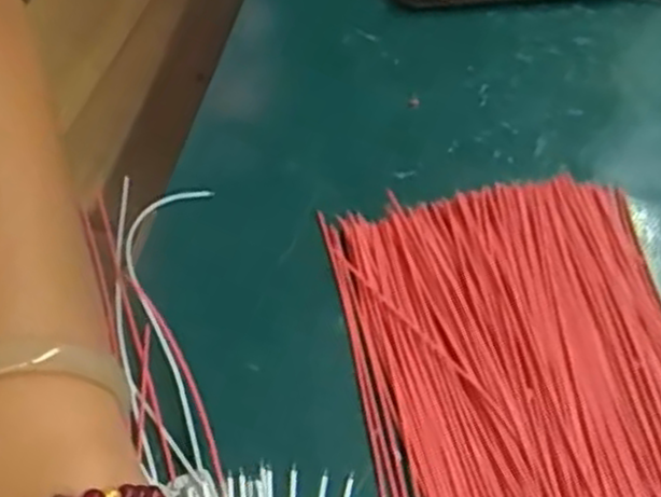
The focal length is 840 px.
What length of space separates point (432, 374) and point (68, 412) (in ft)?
0.445

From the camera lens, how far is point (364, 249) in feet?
1.097

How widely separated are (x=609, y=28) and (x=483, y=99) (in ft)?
0.276

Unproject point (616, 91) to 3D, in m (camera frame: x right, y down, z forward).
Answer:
(0.130, -0.071, 0.405)

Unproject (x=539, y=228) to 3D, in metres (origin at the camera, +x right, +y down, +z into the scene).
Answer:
(0.081, -0.008, 0.341)

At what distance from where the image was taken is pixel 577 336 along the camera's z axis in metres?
0.313

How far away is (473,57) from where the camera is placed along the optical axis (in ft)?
1.345

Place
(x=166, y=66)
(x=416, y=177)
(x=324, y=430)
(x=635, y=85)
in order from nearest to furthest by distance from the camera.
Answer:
(x=324, y=430) → (x=416, y=177) → (x=635, y=85) → (x=166, y=66)

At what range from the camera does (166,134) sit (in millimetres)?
700

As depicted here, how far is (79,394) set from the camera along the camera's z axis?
231 mm

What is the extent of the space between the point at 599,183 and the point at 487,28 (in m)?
0.104

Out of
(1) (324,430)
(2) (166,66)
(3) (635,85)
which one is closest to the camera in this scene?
(1) (324,430)

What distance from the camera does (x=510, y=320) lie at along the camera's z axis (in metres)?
0.316

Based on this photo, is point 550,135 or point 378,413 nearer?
point 378,413

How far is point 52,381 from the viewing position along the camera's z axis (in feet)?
0.752

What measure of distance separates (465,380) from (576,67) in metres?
0.184

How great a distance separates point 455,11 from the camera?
432mm

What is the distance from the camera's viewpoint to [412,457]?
0.964 feet

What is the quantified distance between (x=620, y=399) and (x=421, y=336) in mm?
72

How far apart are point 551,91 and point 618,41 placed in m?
0.051

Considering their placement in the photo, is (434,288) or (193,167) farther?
(193,167)

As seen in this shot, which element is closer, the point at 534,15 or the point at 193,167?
the point at 193,167

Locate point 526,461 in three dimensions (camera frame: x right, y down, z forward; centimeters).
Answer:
(6.6, 7.2, 28.7)
